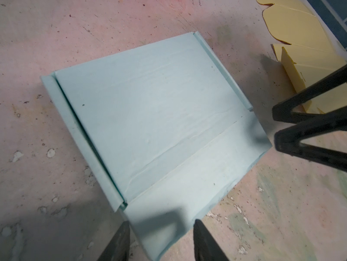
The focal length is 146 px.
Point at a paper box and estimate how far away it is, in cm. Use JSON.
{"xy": [149, 117], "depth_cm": 11.8}
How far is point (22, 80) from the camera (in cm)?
13.8
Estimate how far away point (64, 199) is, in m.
0.120
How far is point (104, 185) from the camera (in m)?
0.094
